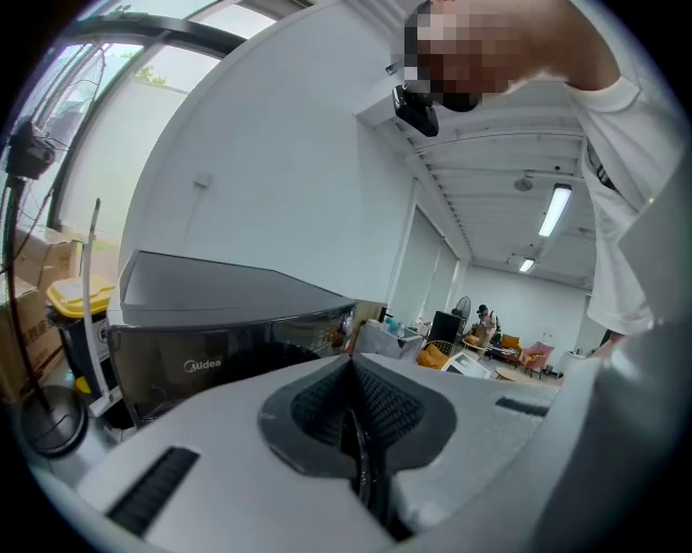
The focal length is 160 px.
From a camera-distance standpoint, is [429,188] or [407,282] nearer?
[429,188]

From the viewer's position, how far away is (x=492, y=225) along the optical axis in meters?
2.548

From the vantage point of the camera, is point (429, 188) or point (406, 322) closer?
point (429, 188)

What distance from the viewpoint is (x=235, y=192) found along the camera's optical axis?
810 millimetres

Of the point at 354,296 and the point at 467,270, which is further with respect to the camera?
the point at 467,270

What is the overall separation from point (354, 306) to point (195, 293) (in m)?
0.432

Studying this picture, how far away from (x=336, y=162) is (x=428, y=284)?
10.017ft

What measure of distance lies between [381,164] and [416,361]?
220.3cm

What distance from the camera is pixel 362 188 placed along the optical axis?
4.664 feet

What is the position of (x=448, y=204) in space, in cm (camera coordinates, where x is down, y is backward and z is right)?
(-127.4, -257.6, 184.3)

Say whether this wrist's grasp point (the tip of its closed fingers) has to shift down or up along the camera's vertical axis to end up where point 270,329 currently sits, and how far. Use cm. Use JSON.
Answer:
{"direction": "down", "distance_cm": 3.3}

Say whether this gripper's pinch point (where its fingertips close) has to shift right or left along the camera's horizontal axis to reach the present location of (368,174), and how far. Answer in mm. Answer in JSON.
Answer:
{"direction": "right", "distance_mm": 194}

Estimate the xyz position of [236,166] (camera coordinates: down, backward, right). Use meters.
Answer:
(-0.652, -0.770, -0.672)

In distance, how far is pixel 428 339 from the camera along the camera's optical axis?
229.6 cm

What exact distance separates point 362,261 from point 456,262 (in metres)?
4.489

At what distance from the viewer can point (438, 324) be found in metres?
2.277

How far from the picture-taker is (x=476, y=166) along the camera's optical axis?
4.881 feet

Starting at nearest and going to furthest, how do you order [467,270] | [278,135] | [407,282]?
1. [278,135]
2. [407,282]
3. [467,270]

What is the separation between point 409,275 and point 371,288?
1188mm

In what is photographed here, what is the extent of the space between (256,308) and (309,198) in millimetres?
1082

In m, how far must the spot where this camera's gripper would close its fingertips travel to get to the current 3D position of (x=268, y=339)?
0.182

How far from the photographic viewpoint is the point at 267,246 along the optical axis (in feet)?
3.320

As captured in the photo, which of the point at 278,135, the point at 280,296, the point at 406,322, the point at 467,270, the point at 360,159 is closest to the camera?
the point at 280,296

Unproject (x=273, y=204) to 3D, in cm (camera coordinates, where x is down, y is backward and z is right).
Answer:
(-46.0, -97.5, -48.9)

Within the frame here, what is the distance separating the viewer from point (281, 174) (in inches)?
37.70

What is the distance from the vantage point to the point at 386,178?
1605 millimetres

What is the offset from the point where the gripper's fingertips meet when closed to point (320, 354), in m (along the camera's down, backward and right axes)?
(0.144, -0.261, -0.073)
